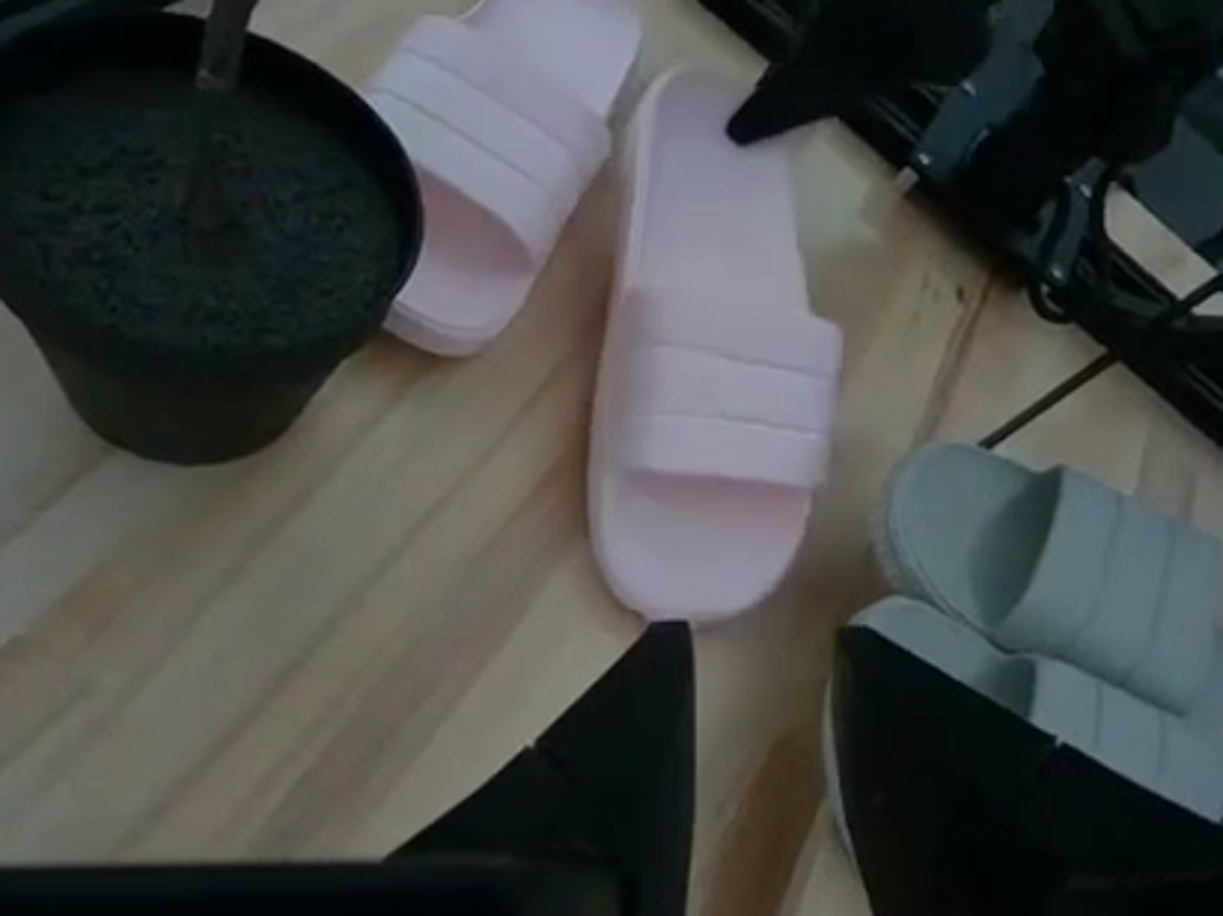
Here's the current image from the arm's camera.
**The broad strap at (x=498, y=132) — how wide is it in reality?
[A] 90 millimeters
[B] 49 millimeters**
A

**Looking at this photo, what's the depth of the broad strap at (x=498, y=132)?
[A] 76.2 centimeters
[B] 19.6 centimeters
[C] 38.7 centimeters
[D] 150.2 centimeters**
C

